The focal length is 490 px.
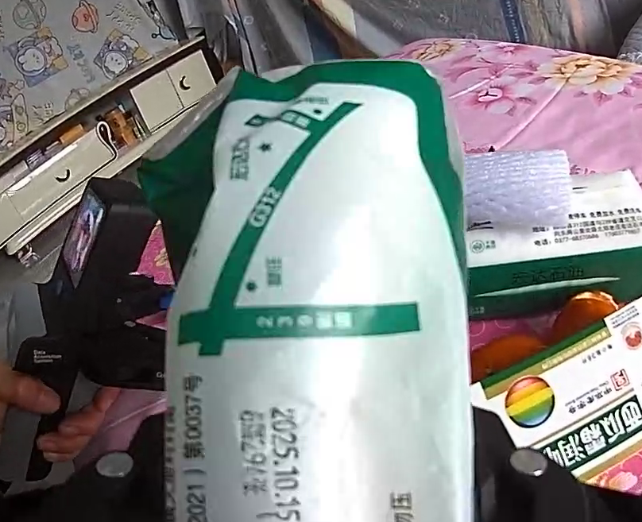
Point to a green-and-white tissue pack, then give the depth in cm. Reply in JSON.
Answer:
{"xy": [320, 385], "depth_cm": 7.1}

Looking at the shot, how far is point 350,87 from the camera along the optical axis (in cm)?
9.2

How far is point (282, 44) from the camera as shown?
6.925 feet

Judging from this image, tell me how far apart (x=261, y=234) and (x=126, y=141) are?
2625 mm

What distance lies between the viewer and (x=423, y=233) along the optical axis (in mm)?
81

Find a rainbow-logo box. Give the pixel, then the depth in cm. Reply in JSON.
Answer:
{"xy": [590, 401], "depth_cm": 19.3}

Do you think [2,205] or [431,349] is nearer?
[431,349]

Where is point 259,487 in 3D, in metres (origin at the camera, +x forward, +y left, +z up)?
(0.066, 0.009, -0.033)

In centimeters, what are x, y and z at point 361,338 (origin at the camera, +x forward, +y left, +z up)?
(7.4, -0.6, -1.2)

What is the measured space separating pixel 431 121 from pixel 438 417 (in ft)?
0.180

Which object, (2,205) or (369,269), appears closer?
(369,269)

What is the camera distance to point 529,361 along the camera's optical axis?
20.5 centimetres

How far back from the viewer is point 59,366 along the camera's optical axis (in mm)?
242

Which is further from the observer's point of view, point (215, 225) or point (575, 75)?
point (575, 75)

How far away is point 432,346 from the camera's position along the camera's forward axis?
3.00 inches

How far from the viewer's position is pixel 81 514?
0.207 feet

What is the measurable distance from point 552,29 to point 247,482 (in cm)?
159.6

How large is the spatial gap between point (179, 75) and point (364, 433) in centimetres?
273.7

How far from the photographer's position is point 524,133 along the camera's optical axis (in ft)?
1.529
